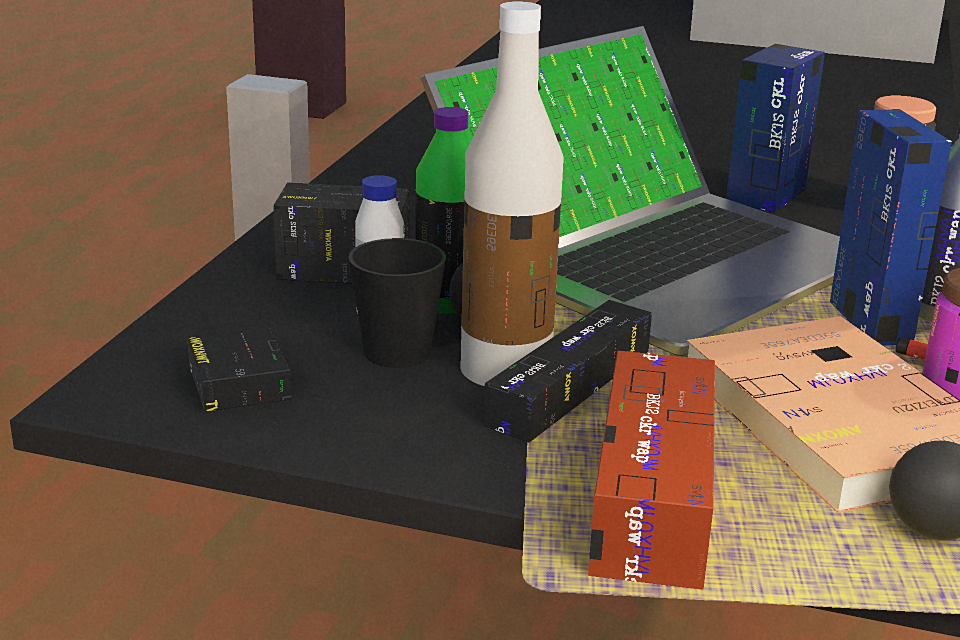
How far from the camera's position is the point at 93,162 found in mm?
3443

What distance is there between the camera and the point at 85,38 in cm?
460.4

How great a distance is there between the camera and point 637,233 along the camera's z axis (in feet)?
4.439

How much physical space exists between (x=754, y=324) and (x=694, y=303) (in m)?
0.057

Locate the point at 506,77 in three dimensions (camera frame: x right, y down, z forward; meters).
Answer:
(0.020, -0.181, 0.988)

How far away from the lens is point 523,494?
3.072 ft

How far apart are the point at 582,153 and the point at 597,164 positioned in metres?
0.021

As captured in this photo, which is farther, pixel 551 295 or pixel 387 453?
pixel 551 295

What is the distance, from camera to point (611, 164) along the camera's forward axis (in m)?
1.387

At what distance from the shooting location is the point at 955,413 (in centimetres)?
99.7

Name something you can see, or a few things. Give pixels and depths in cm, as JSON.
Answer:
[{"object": "ball", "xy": [928, 489], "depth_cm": 86.5}]

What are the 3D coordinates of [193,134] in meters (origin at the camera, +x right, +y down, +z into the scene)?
(-0.794, -0.514, 3.675)

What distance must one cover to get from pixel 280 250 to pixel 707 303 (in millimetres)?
399

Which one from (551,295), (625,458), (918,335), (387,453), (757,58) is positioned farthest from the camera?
(757,58)

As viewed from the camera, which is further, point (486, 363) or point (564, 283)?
point (564, 283)

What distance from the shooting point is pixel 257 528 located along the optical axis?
198.4cm

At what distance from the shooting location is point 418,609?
182.1 cm

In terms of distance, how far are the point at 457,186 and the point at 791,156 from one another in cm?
47.5
